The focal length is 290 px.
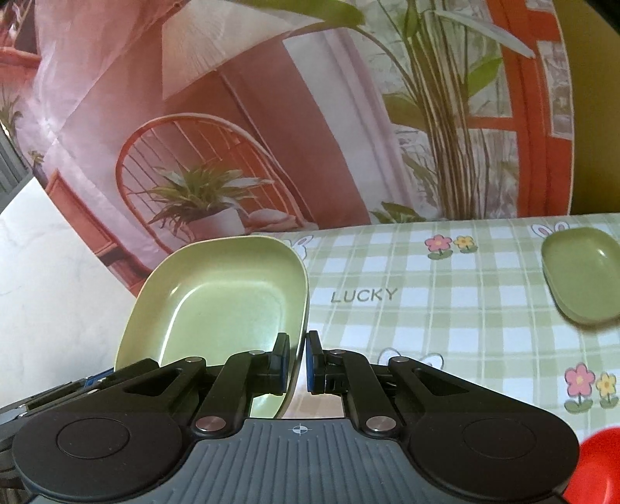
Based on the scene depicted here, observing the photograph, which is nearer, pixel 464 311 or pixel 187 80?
pixel 464 311

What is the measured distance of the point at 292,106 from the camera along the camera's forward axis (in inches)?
15.20

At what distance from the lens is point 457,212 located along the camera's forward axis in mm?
453

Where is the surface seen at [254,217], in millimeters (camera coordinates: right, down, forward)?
(-92, -116, 615)

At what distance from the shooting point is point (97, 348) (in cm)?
100.1

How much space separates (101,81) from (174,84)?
0.177 metres

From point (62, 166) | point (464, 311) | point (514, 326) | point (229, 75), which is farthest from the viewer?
point (62, 166)

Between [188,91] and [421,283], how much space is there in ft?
1.517

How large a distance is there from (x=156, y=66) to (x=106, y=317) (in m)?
1.017

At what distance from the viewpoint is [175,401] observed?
0.207 ft

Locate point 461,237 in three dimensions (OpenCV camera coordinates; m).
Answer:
(0.252, -0.050, 0.390)

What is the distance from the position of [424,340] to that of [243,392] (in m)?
0.290

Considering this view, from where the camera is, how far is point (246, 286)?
0.195 meters

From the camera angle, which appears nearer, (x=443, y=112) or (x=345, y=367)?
(x=345, y=367)

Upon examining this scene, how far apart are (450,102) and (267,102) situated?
270mm

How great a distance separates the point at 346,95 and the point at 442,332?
0.339 m

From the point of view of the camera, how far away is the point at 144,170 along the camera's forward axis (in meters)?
0.532

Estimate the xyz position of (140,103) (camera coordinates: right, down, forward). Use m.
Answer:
(-0.283, -0.303, 0.403)

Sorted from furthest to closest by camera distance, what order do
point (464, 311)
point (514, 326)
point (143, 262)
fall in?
point (143, 262) → point (464, 311) → point (514, 326)

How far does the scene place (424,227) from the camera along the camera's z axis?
0.446 meters

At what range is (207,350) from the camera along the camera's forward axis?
180 millimetres

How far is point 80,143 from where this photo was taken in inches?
19.06
